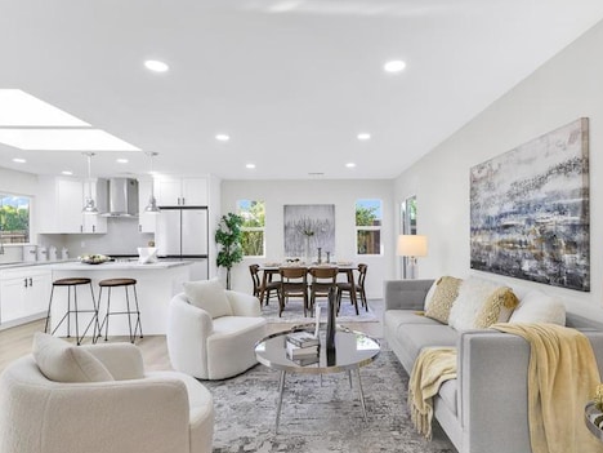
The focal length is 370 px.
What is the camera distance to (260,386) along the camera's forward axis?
125 inches

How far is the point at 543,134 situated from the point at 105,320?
5436 millimetres

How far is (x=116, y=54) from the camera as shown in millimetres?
2576

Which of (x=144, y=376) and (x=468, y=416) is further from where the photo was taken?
(x=144, y=376)

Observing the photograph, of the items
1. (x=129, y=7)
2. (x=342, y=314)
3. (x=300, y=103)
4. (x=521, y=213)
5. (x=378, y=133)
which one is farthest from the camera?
(x=342, y=314)

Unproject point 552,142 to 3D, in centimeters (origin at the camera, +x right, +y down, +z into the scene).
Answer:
(172, -57, 239)

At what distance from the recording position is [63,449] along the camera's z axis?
4.95 ft

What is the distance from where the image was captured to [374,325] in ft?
17.1

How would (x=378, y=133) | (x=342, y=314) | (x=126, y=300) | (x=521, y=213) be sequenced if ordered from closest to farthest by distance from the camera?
(x=521, y=213) → (x=378, y=133) → (x=126, y=300) → (x=342, y=314)

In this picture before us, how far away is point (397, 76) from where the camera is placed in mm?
2782

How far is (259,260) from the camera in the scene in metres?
7.84

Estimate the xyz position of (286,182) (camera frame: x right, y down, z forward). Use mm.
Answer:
(-279, -914, 7844)

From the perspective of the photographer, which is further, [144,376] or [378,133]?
[378,133]

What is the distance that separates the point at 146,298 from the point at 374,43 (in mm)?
4396

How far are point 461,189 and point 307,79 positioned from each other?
2206 millimetres

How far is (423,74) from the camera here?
8.92 feet

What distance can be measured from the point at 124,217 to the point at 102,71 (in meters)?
5.34

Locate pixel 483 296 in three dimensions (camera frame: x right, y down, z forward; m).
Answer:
(1.47, 0.56, 2.80)

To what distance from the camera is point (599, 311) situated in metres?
1.98

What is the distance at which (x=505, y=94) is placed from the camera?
9.94ft

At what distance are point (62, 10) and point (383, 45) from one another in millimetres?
1819

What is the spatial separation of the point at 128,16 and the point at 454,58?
2016mm

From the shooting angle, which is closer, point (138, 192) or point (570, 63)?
point (570, 63)
